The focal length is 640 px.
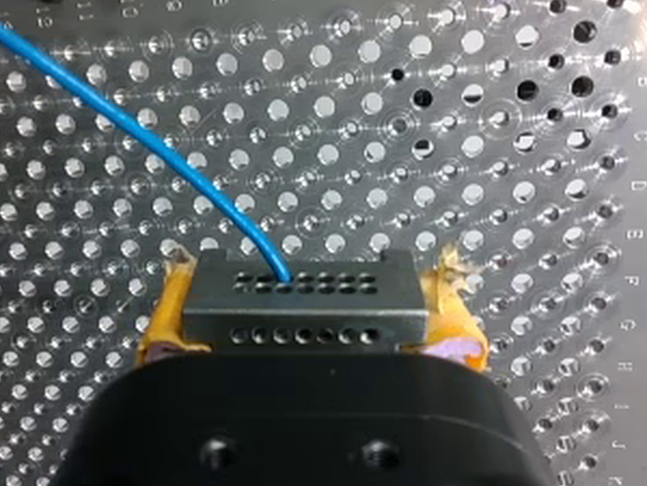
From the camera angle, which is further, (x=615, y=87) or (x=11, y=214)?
(x=11, y=214)

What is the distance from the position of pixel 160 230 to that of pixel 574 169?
0.18 metres

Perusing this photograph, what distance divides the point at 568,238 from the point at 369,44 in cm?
11.6

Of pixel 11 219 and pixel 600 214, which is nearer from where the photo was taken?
pixel 600 214

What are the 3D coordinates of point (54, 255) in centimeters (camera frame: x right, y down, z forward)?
(-13.4, 0.6, 31.9)

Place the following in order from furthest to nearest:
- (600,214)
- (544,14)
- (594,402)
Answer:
(594,402)
(600,214)
(544,14)

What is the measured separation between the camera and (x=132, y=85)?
0.28m

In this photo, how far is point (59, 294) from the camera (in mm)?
326

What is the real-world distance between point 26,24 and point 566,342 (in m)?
0.28

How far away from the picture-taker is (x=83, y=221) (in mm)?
310

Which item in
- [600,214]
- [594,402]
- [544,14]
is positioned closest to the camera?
[544,14]

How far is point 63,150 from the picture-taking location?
30.0 cm

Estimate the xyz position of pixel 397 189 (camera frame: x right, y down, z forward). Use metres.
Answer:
(0.032, -0.023, 0.281)

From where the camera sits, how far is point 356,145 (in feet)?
0.91

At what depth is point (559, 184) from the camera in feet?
0.88

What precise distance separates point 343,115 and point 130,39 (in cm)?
9.8

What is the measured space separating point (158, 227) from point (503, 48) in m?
0.17

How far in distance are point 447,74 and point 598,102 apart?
59 millimetres

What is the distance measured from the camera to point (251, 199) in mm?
294

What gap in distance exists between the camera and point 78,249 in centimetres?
31.6

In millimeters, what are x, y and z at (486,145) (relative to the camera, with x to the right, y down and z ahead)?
(67, -40, 269)

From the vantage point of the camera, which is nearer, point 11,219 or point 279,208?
point 279,208

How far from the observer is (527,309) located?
0.29 meters
